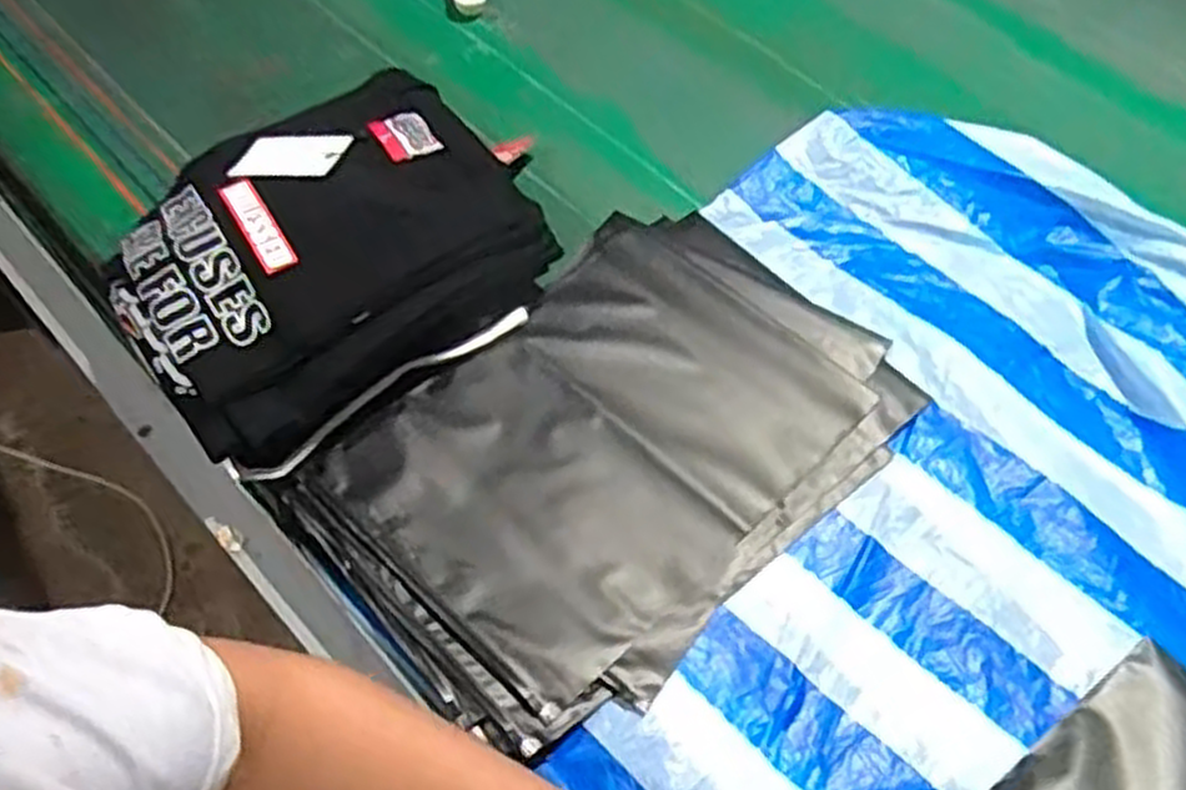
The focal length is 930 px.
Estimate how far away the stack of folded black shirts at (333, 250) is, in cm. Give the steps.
Opposite edges: (163, 388), (515, 159)
True size ~ 32.8 cm
Size in pixels = sqrt((515 - 163)**2 + (388 - 159)**2) = 420 px
Depth = focal length * true size / size in pixels = 930 * 32.8 / 420 = 72.6 cm
